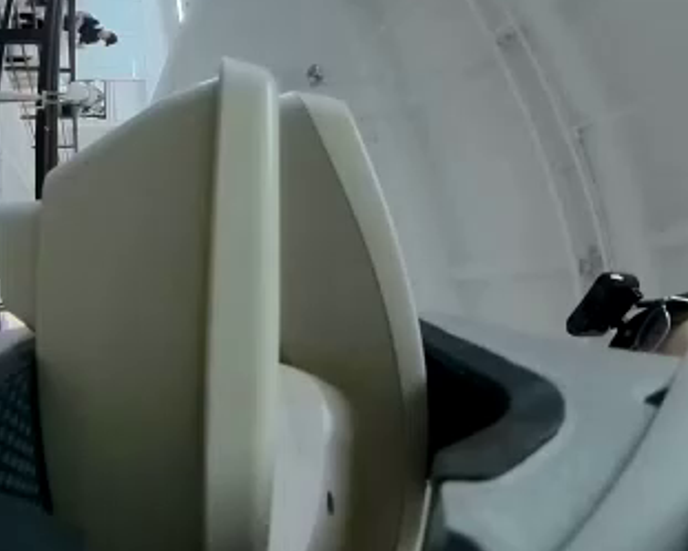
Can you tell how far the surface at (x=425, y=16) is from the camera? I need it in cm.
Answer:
225.6 cm
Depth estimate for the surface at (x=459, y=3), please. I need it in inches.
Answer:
79.3 in
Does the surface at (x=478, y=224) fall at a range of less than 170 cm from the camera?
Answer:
no
